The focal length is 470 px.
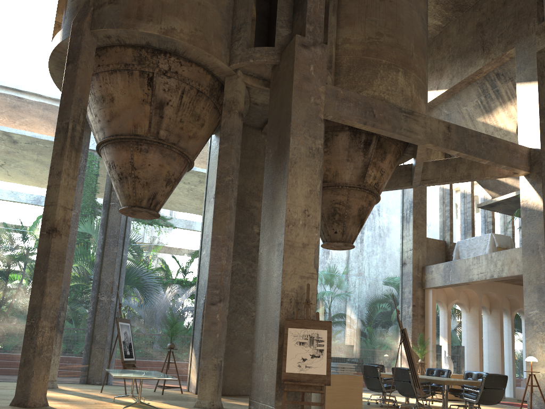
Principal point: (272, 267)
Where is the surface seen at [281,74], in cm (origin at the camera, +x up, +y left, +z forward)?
(353, -17, 853)

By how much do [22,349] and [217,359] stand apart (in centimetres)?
309

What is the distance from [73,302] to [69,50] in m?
38.9

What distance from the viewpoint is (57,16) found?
9.28 m

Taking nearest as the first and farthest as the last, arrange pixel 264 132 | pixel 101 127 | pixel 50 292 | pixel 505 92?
pixel 50 292 < pixel 101 127 < pixel 264 132 < pixel 505 92

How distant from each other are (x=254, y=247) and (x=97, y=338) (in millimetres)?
4425

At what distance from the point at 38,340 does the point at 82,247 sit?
115ft

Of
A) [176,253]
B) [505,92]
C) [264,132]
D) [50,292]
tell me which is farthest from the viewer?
[176,253]

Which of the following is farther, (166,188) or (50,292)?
(166,188)

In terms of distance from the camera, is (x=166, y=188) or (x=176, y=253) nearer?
(x=166, y=188)

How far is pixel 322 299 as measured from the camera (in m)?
53.5

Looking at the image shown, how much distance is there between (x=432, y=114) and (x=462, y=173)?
4567 mm

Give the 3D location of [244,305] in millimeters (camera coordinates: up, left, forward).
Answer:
(-900, 672, 11037)

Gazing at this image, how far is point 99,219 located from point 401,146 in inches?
1555

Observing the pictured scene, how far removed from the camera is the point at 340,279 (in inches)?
2045

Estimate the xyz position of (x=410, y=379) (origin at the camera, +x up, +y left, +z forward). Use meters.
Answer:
(-2.20, -2.71, 9.16)

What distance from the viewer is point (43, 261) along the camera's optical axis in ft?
24.2

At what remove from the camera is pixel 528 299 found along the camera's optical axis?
11031mm

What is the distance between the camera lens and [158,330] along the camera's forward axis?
43292 mm

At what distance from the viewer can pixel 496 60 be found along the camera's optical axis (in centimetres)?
1301

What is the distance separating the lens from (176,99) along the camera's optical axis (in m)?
8.93

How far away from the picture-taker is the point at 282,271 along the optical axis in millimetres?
7381

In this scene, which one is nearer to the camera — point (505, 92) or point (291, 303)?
point (291, 303)
